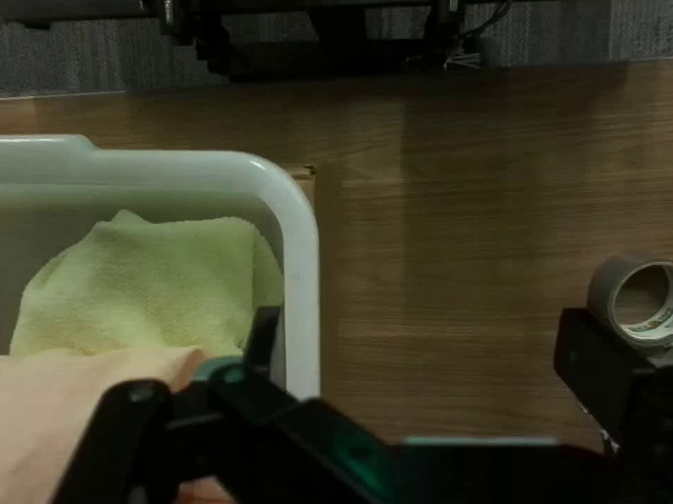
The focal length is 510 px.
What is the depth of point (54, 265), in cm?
26.2
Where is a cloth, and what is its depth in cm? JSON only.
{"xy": [164, 284], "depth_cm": 25.0}
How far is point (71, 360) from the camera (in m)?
0.24
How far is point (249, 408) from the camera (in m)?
0.10
